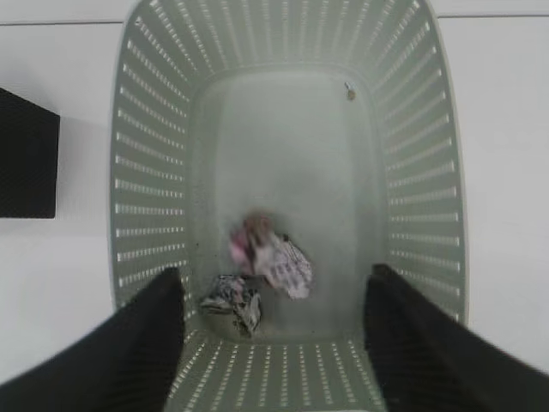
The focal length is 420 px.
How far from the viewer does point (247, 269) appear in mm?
267

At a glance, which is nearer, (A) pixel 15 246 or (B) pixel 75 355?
(B) pixel 75 355

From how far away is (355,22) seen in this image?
0.23 m

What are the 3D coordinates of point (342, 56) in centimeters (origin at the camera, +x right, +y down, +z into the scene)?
(4.2, -8.5, 26.7)

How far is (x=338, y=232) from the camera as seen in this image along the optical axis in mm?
275

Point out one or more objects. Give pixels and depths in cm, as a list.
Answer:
- pinkish paper scrap (270, 257): 26.5 cm
- darker crumpled scrap (232, 300): 25.6 cm

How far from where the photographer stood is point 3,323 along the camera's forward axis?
27.9 centimetres

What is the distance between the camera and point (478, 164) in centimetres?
27.6

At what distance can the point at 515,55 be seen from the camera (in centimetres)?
28.1

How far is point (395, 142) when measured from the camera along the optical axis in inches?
9.87

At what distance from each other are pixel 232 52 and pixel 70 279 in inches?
7.12

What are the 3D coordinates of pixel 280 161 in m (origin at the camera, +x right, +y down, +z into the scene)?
(0.003, -0.019, 0.280)

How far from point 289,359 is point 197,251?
3.48 inches

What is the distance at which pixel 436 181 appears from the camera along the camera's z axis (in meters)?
0.21

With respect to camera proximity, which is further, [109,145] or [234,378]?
[234,378]

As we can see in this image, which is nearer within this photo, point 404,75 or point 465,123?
point 404,75

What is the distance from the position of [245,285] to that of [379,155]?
11.8 cm

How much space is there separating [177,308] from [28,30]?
0.27 meters
